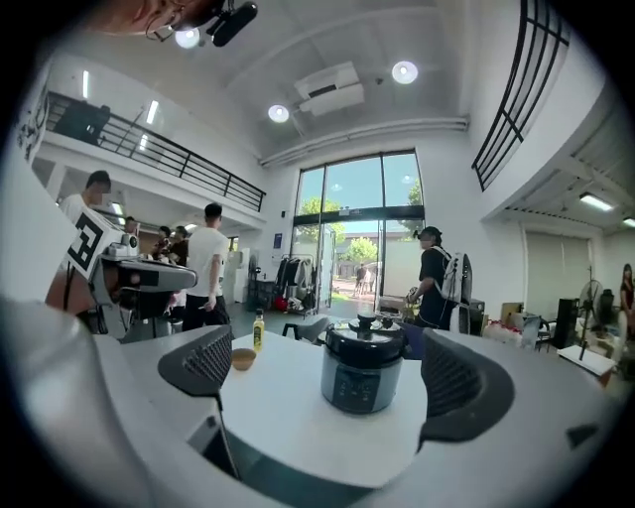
Of the spot at pixel (352, 154) and the rice cooker located at (363, 376), nearest the camera position is the rice cooker located at (363, 376).
The spot at pixel (307, 321) has a depth from the camera of 11.5 ft.
The offset in depth of the spot at pixel (278, 247) relative to the spot at pixel (374, 268) is 3.1 ft.
In this image, the depth of the spot at pixel (280, 329) is roughly 9.6 ft.
